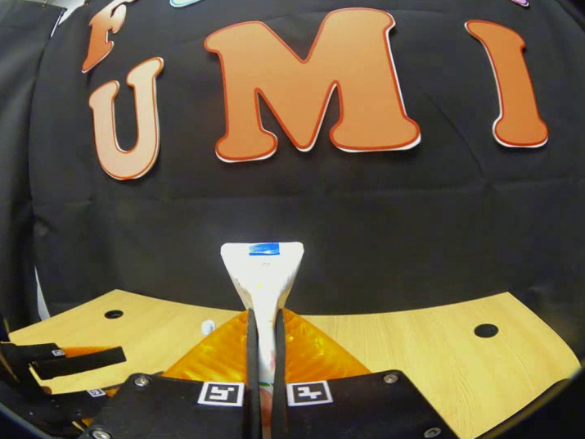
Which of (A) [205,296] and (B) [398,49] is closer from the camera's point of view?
(B) [398,49]

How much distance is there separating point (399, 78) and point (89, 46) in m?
0.88

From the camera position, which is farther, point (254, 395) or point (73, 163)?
point (73, 163)

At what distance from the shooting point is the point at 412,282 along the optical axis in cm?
46.2

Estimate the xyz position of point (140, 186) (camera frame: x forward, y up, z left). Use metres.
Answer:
(0.518, 0.080, 0.342)

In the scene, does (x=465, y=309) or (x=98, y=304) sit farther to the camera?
(x=98, y=304)

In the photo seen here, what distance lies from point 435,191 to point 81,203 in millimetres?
860

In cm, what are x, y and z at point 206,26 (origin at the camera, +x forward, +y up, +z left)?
(37.5, 44.2, 16.2)

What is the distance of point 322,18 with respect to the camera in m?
0.33

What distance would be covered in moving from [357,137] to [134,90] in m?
0.50

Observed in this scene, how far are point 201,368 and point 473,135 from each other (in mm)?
475

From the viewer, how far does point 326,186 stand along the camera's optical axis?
0.43 m

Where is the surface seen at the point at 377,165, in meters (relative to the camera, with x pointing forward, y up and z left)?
(0.395, 0.093, -0.137)

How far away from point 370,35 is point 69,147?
32.12 inches

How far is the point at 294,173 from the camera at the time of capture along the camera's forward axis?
42.9 centimetres

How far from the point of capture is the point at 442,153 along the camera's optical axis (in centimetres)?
36.4

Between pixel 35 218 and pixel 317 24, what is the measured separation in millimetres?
969

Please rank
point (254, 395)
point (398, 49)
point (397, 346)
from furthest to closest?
1. point (397, 346)
2. point (398, 49)
3. point (254, 395)

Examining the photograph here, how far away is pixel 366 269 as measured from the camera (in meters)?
0.47

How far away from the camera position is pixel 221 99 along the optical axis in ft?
1.35

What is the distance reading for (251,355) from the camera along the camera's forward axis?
0.312ft

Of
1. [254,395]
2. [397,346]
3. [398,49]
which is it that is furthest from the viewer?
[397,346]

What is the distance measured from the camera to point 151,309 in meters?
0.58
